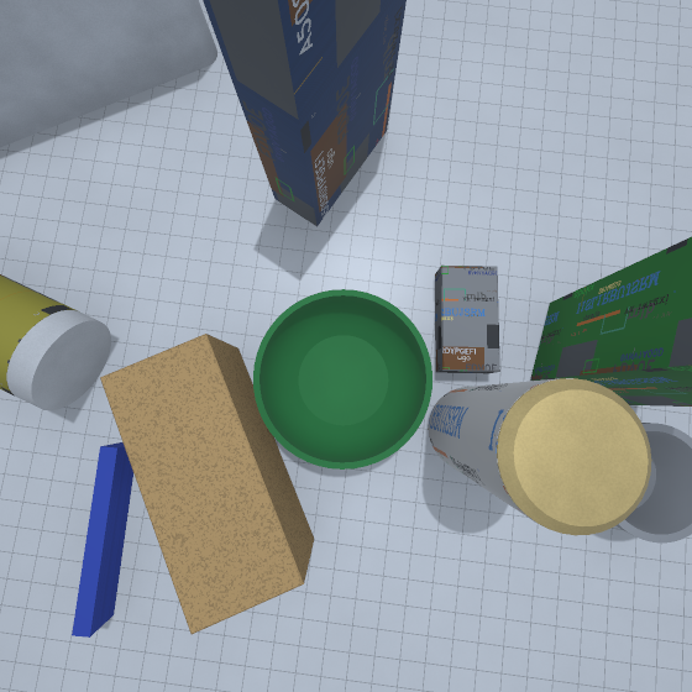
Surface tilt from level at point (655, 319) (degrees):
90
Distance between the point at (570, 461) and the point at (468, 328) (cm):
12.9
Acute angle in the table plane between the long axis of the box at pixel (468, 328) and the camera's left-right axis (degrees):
89
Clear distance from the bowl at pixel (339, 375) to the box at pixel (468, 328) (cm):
1.3
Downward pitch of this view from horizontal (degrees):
83
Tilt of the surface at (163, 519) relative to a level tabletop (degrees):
0
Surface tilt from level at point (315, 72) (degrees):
90
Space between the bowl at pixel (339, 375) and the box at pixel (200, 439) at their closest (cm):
0.5
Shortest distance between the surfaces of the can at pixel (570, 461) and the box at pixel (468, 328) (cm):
0.9
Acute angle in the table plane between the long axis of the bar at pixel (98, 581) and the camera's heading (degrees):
6
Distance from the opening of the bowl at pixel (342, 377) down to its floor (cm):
3.7
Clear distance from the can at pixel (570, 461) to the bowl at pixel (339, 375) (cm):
1.0
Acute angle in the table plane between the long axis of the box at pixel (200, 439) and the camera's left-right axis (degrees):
67
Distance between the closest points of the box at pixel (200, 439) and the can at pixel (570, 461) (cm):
9.1
